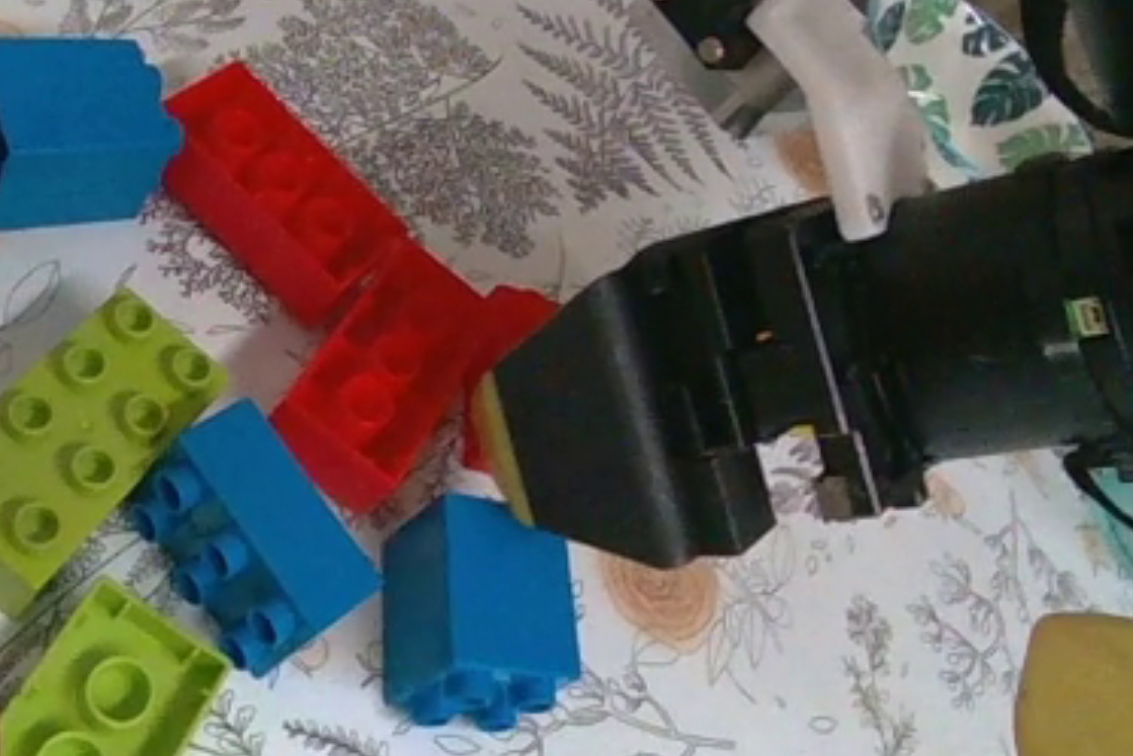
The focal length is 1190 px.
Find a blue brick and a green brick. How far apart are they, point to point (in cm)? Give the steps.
Blue brick: pixel (481, 623), depth ≈ 24.5 cm
Green brick: pixel (41, 466), depth ≈ 22.7 cm
Offset across the image ≈ 9.2 cm
Depth offset = 24.5 - 22.7 = 1.8 cm
Distance = √(offset across the image² + depth offset²) = √(9.2² + 1.8²) = 9.4 cm
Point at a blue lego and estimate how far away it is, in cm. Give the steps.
Pixel: (259, 548)
Edge pixels: (176, 442), (316, 633)
Span in the image = √((316 - 176)² + (633 - 442)²) = 237 px
Actual span ≈ 4.6 cm
Depth = focal length × actual span / span in the image = 1190 × 4.6 / 237 = 23.1 cm
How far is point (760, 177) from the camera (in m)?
0.450
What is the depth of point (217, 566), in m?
0.232
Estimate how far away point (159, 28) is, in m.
0.333
